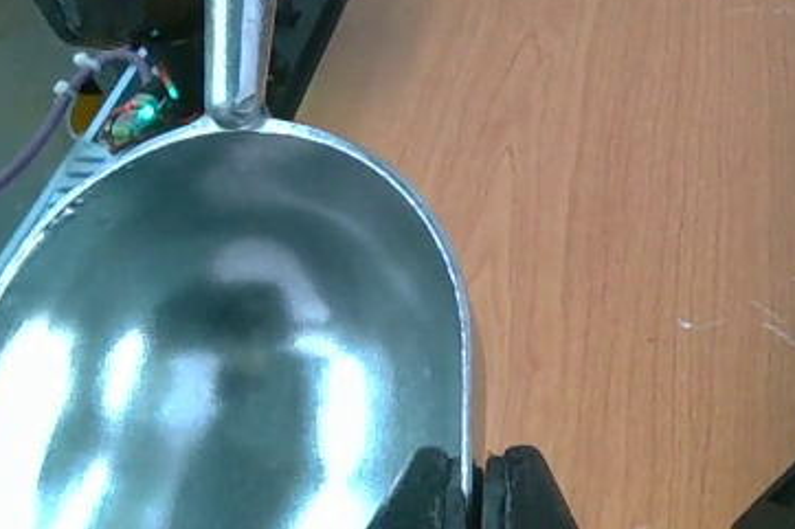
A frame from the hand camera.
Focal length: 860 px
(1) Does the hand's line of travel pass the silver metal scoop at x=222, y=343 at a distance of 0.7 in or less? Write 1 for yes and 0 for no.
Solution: 0
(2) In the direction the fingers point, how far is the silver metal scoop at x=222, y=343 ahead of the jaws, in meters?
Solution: About 0.026 m
